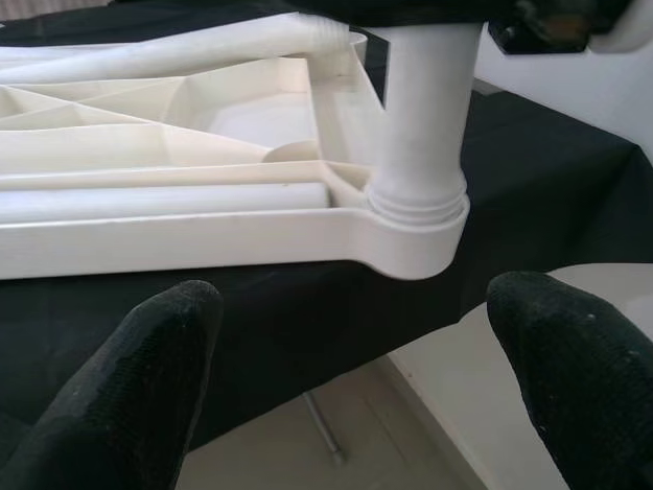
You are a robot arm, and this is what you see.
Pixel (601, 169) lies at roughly 36.1 centimetres from the camera.
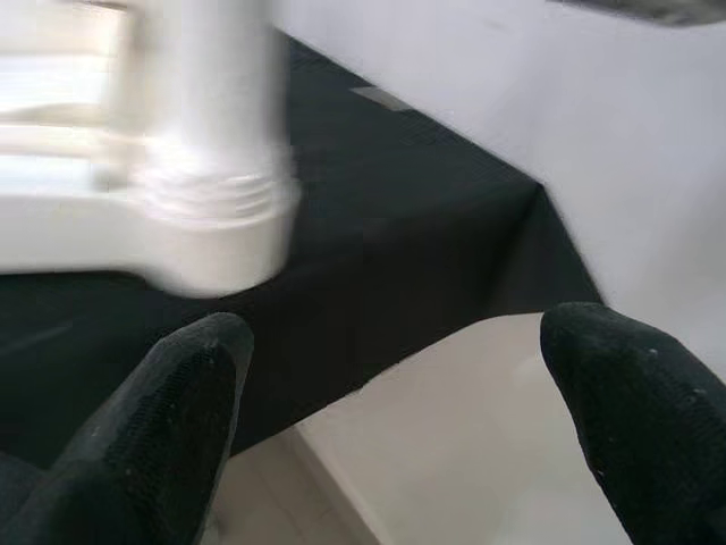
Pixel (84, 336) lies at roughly 17.7 centimetres from the camera.
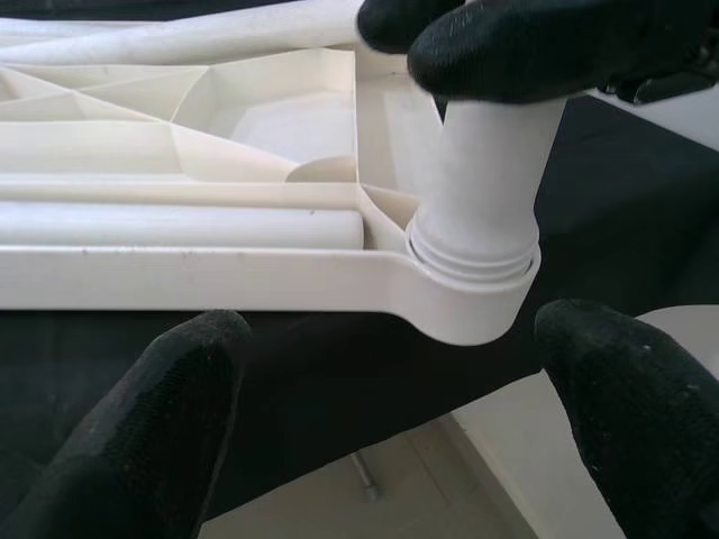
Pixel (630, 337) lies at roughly 7.5 centimetres from the camera.
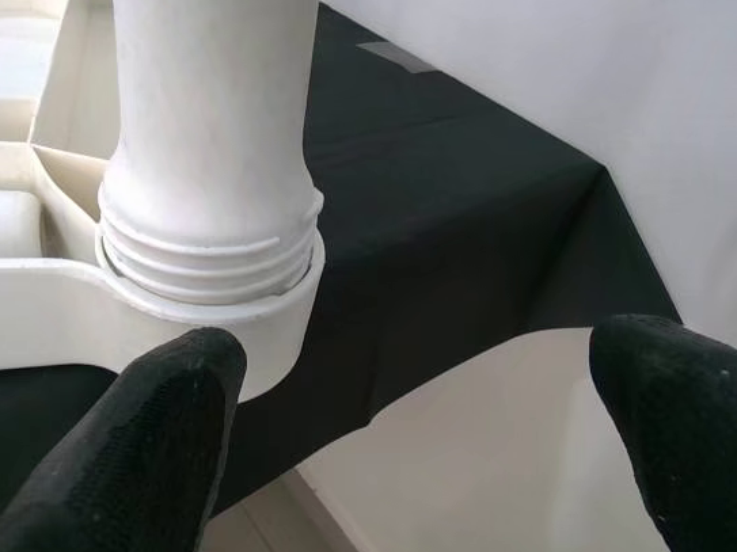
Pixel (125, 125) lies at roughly 13.0 centimetres from the camera.
